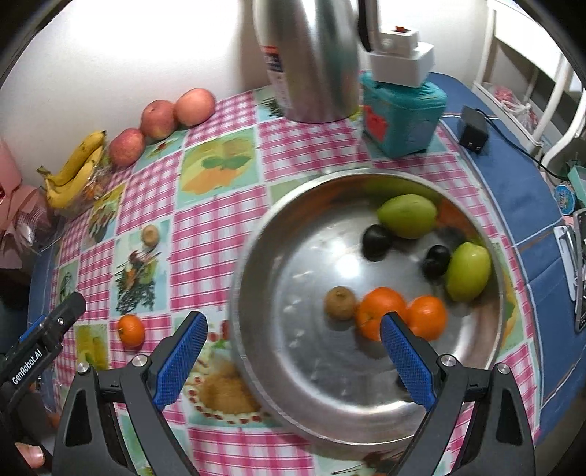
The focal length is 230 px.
what depth is the brown kiwi at
(in mm) No need to be exact.
Answer:
165 mm
Estimate the brown kiwi's real width, not how big it looks in the image. (in mm) No need to be exact.
Answer:
27 mm
What distance separates the steel bowl from the camera (mm)? No need to be exact.
Answer:
143 mm
